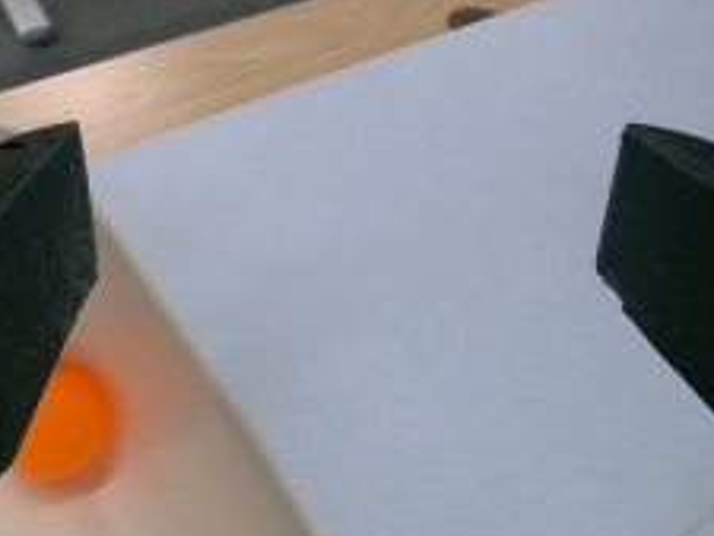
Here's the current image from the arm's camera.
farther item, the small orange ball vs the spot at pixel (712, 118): the spot at pixel (712, 118)
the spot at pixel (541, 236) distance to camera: 37 cm
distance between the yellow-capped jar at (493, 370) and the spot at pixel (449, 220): no yellow-capped jar visible
